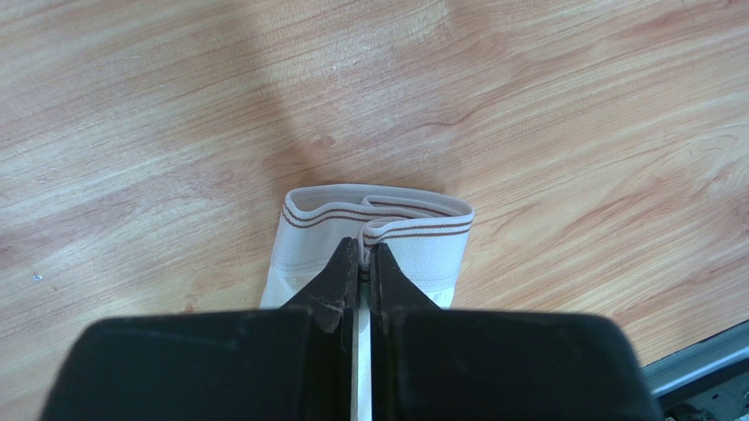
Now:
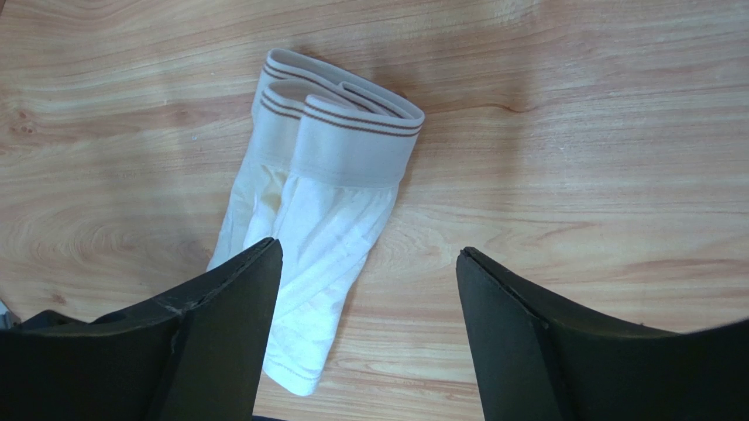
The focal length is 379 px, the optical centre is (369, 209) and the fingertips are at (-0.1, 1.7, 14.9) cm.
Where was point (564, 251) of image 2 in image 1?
[515, 237]
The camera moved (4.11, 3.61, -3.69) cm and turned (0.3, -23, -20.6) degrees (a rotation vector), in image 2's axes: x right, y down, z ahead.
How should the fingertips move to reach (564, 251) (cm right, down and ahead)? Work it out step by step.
In image 1: (515, 237)
Lens distortion: small
Without the rotation = (515, 237) rotated by (-0.3, 23, 20.6) degrees = (703, 343)
Shift in x = 703 - 564 = 139 px
Pixels from centre = 703 - 369 = 334 px
Depth = (focal length * move right - pixels from centre * move ahead) / shift = (379 * 4.11 - 334 * (-3.69)) / 139 = (1557.69 - (-1232.46)) / 139 = 2790.15 / 139 = 20.1 cm
Right of the camera = (x - centre x) * depth / focal length = (564 - 369) * 20.1 / 379 = 10.3 cm
Down from the camera = (y - centre y) * depth / focal length = (251 - 209) * 20.1 / 379 = 2.2 cm
Offset = (right, down, depth) - fingertips = (10.3, 2.2, 20.1) - (-0.1, 1.7, 14.9) = (10.4, 0.5, 5.2) cm
Between the fingers? no
